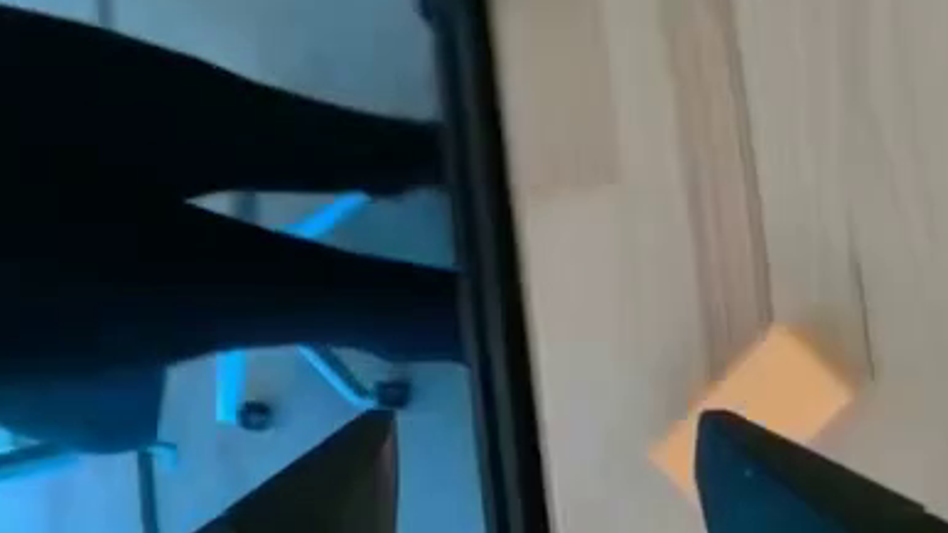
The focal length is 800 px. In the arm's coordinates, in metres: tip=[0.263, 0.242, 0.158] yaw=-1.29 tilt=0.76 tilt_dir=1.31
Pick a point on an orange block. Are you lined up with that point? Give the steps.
Orange block: at (782, 386)
Where the gripper would land if it went straight down: (877, 372)
Offset right in the picture ≈ -0.024 m
Offset up in the picture ≈ -0.004 m
Picture right, in the arm's axes = (cos(yaw), sin(yaw)) = (cos(-1.29), sin(-1.29)) = (0.277, -0.961)
Picture up, in the arm's axes = (-sin(yaw), cos(yaw)) = (0.961, 0.277)
Move = offset right × picture right + offset up × picture up = -0.024 × (0.277, -0.961) + (-0.004) × (0.961, 0.277) = (-0.010, 0.022) m
Goal = tip + move = (0.263, 0.242) + (-0.010, 0.022) = (0.253, 0.264) m
Distance to move = √((-0.010)² + 0.022²) = 0.024 m
Lined up (within 0.02 m)? 0.024 ≥ 0.02, so no
